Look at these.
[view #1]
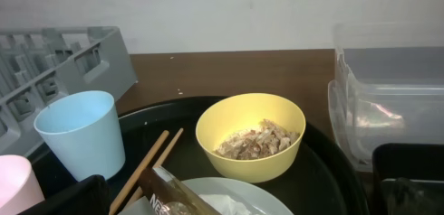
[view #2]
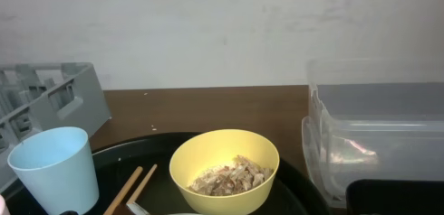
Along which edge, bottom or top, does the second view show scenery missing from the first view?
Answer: top
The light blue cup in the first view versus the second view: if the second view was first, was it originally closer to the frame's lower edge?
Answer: yes
